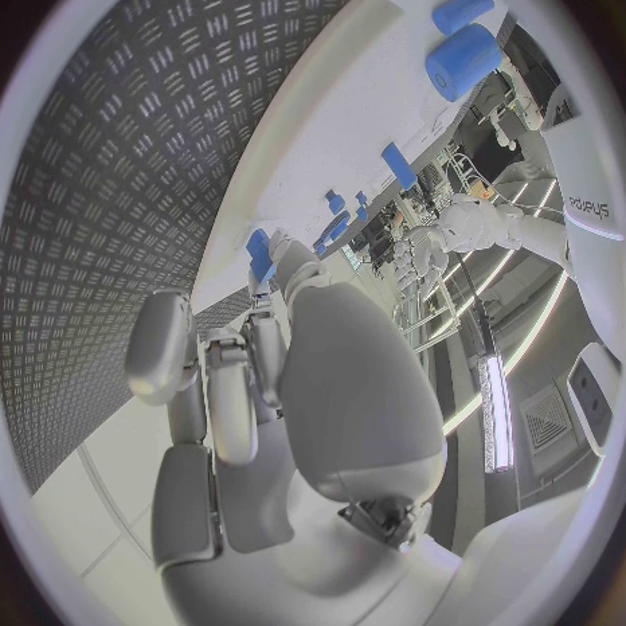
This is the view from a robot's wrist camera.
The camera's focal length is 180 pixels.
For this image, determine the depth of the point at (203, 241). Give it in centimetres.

around 10.2 cm

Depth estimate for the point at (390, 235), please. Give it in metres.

around 1.965 m

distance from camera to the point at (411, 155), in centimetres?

around 24.7 cm

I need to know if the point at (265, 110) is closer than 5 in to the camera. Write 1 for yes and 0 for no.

1

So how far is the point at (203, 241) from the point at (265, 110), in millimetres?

around 74 mm

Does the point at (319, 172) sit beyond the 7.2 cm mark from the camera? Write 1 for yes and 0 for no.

1

